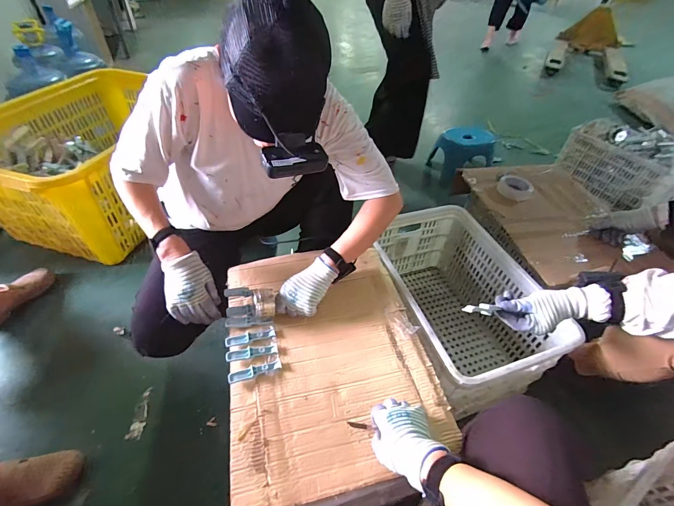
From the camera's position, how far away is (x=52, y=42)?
5.904 ft

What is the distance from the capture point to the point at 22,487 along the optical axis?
2.287ft

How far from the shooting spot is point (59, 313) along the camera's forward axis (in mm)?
1013

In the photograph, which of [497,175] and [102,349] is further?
[497,175]

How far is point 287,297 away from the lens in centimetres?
70.1

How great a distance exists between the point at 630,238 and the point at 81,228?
174.7 centimetres

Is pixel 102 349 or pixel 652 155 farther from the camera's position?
pixel 652 155

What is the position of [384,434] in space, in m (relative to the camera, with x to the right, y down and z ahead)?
(0.075, 0.285, 0.517)

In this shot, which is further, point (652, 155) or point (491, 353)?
point (652, 155)

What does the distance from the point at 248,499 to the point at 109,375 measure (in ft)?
2.36

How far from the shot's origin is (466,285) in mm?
1117

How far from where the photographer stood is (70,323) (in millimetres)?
1018

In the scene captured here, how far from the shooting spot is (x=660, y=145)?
1.82 meters

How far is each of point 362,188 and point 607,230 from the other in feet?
2.85

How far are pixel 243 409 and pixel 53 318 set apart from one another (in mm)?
805

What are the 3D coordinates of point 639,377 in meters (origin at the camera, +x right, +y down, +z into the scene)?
(0.641, 0.264, 0.700)

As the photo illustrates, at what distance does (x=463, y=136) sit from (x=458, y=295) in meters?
1.08

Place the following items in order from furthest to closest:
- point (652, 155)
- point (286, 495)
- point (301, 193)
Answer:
point (652, 155), point (301, 193), point (286, 495)

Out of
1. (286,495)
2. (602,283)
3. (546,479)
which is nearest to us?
(546,479)

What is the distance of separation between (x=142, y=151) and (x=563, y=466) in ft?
2.95

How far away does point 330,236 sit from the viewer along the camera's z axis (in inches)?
36.43

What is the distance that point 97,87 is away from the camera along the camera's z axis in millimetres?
1584

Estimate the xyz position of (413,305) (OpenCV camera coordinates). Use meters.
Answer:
(0.181, 0.125, 0.782)
